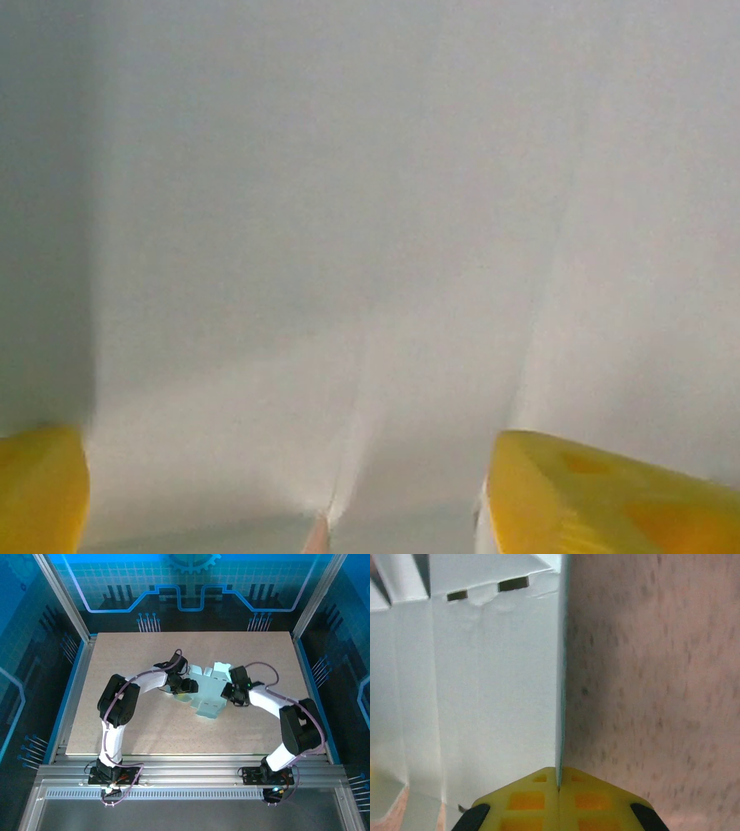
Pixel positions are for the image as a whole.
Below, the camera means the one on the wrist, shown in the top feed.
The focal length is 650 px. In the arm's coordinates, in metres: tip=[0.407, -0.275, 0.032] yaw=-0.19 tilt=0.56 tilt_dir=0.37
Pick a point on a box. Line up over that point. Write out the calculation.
Box: pixel (294, 125)
Spot straight below the gripper: (232, 406)
Error right in the picture ≈ 0.010 m
Error up in the picture ≈ 0.047 m
Picture right, in the arm's axes = (cos(yaw), sin(yaw)) = (cos(-0.19), sin(-0.19)) = (0.982, -0.189)
Picture up, in the arm's axes = (-sin(yaw), cos(yaw)) = (0.189, 0.982)
Move = error right * picture right + error up * picture up = 0.010 * (0.982, -0.189) + 0.047 * (0.189, 0.982) = (0.019, 0.044) m
Goal = tip + move = (0.407, -0.275) + (0.019, 0.044) = (0.426, -0.231) m
Length of the move = sqrt(0.019^2 + 0.044^2) = 0.048 m
Already lined up (within 0.02 m)? 0.048 >= 0.02, so no
